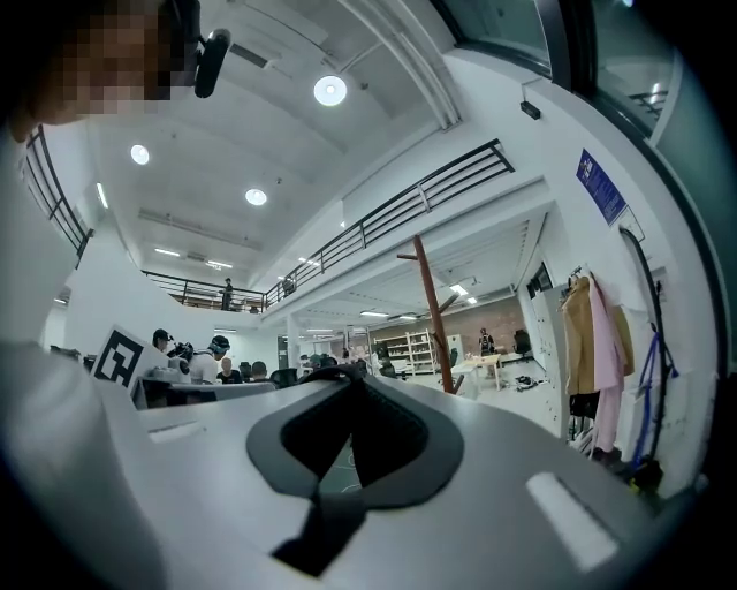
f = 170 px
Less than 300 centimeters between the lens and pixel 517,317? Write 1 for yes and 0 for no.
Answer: 0
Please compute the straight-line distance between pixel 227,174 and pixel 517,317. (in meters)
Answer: Around 10.416 meters.
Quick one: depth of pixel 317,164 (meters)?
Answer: Around 3.818 meters.
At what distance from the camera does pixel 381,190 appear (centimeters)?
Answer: Around 323.7 centimeters.
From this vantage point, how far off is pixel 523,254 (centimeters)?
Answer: Around 298.9 centimeters.
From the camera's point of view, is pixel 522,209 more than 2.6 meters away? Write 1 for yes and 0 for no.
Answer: 0
